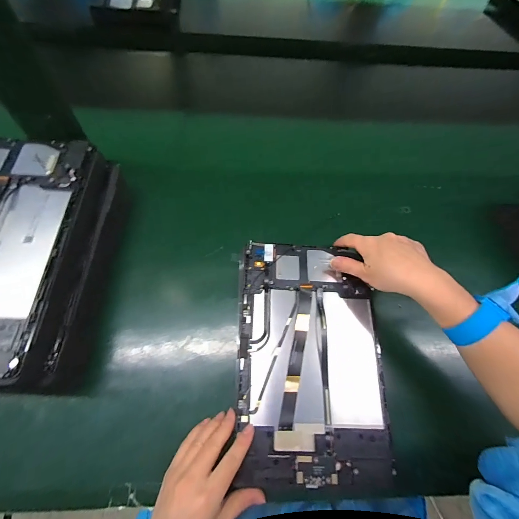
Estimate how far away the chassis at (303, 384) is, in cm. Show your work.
Edge pixels: (320, 247), (311, 493)
Real size ≈ 26.2 cm
Apparent size = √((320 - 311)² + (493 - 247)²) = 246 px
Focal length ≈ 280 px
Depth = focal length · real size / apparent size = 280 · 26.2 / 246 = 29.8 cm
